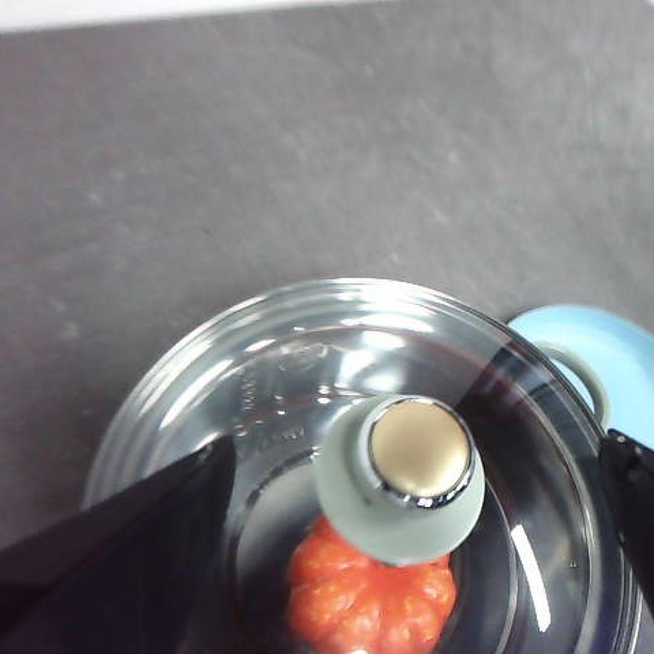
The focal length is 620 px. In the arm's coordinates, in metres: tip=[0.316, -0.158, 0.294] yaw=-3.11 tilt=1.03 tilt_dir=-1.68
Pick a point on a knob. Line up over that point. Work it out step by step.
Knob: pixel (402, 477)
Where the gripper would land: (333, 621)
Gap right in the picture ≈ 0.014 m
Gap up in the picture ≈ 0.033 m
Picture right, in the arm's axes = (cos(yaw), sin(yaw)) = (cos(-3.11), sin(-3.11)) = (-1.000, -0.032)
Picture up, in the arm's axes = (-sin(yaw), cos(yaw)) = (0.032, -1.000)
Move = gap right × picture right + gap up × picture up = 0.014 × (-1.000, -0.032) + 0.033 × (0.032, -1.000) = (-0.013, -0.033) m
New position = tip + move = (0.316, -0.158) + (-0.013, -0.033) = (0.303, -0.191) m
Length of the move = √((-0.013)² + (-0.033)²) = 0.035 m
Lined up before the move (within 0.02 m)? 0.035 ≥ 0.02, so no
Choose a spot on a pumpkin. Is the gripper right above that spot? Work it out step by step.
Pumpkin: pixel (369, 600)
Where the gripper would land: (333, 621)
Gap right in the picture ≈ 0.014 m
Gap up in the picture ≈ 0.009 m
Picture right, in the arm's axes = (cos(yaw), sin(yaw)) = (cos(-3.11), sin(-3.11)) = (-1.000, -0.032)
Picture up, in the arm's axes = (-sin(yaw), cos(yaw)) = (0.032, -1.000)
Move = gap right × picture right + gap up × picture up = 0.014 × (-1.000, -0.032) + 0.009 × (0.032, -1.000) = (-0.014, -0.009) m
New position = tip + move = (0.316, -0.158) + (-0.014, -0.009) = (0.302, -0.167) m
Length of the move = √((-0.014)² + (-0.009)²) = 0.017 m
Lined up (within 0.02 m)? 0.017 < 0.02, so yes
